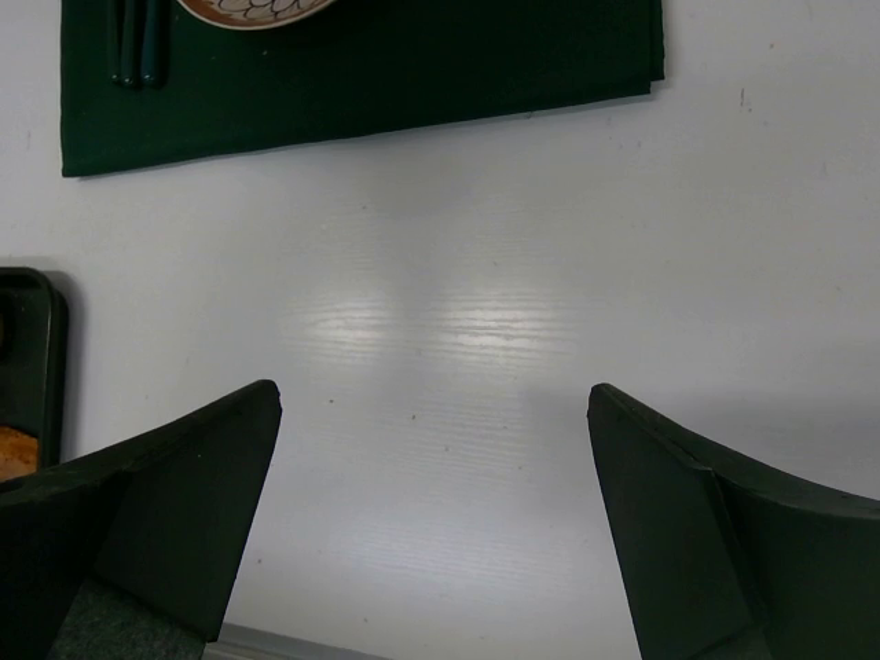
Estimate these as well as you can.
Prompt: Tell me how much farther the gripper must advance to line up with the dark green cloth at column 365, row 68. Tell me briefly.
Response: Roughly 0.277 meters.

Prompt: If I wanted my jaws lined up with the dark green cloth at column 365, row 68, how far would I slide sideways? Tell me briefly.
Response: Roughly 0.054 meters to the left for the dark green cloth at column 365, row 68.

